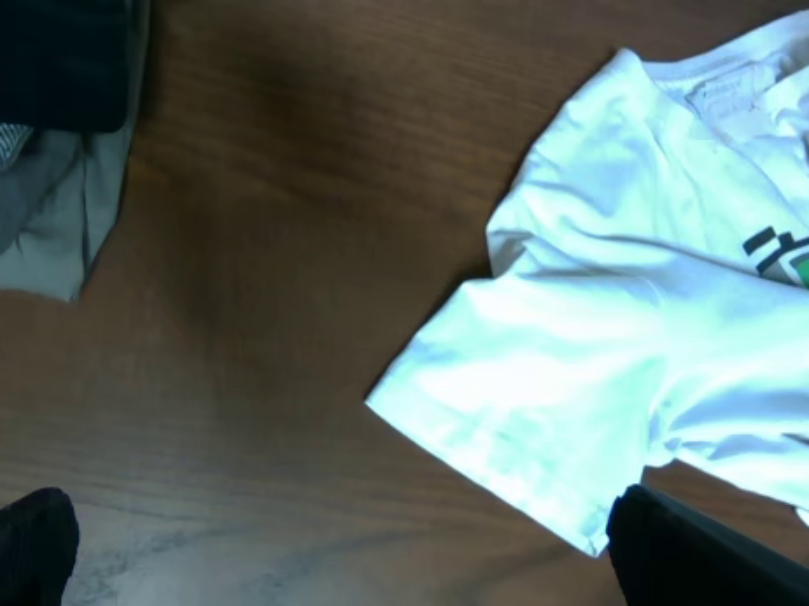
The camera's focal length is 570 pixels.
Operator: Pulling the dark cloth at (x=13, y=60) toward the side edge of the photo it's closest to: left or right?
Robot: left
Operator: Which way should the white cloth at (x=647, y=349) slide to reach the farther side edge of the photo, right or left?
Robot: left
Operator: Would the test x > width / 2 evaluate to true for the white cloth at (x=647, y=349)?
Robot: yes
